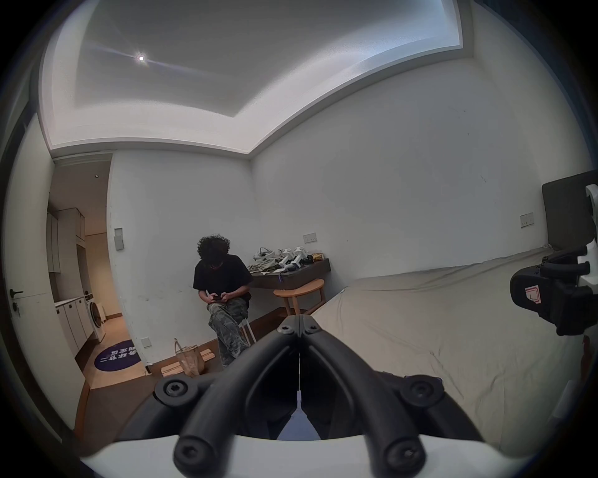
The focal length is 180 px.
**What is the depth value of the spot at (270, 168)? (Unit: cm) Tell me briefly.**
Measured from the camera, the spot at (270, 168) is 223.5cm away.

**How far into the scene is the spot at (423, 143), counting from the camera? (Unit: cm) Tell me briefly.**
In this image, the depth of the spot at (423, 143) is roughly 109.8cm.

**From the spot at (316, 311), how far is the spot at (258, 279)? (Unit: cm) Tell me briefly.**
The real-world distance between the spot at (316, 311) and the spot at (258, 279) is approximately 77.4cm.

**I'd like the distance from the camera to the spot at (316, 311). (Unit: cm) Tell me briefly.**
Along the camera's viewing axis, the spot at (316, 311) is 112.4cm out.

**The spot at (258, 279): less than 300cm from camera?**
Yep

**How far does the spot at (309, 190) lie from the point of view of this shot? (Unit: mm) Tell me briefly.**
The estimated depth of the spot at (309, 190) from the camera is 1896mm.

